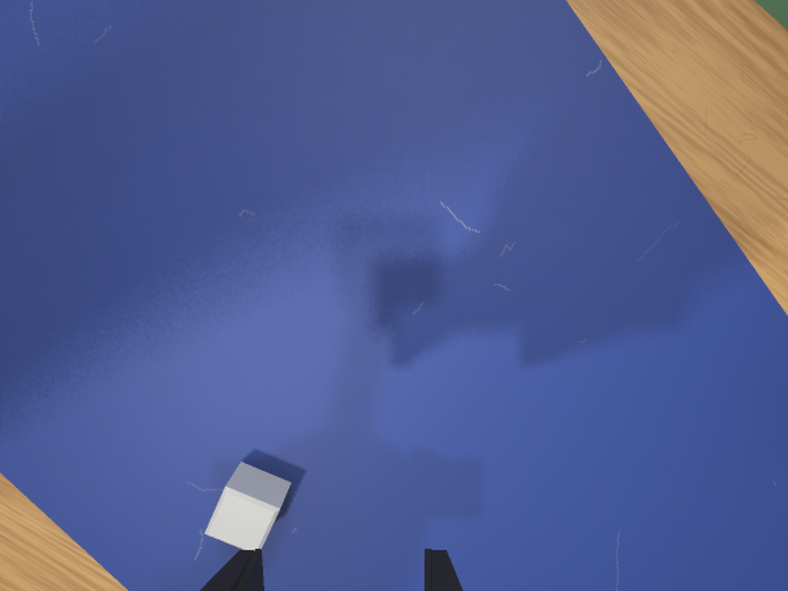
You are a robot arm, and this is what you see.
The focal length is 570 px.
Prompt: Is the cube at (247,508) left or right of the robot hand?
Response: Left.

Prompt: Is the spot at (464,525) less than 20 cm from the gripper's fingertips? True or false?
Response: True.

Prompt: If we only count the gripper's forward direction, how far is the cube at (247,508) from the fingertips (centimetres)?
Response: About 7.2 cm.

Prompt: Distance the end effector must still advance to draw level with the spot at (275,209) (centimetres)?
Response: About 9.2 cm.

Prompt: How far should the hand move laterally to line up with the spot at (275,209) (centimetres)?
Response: 3.7 cm left.

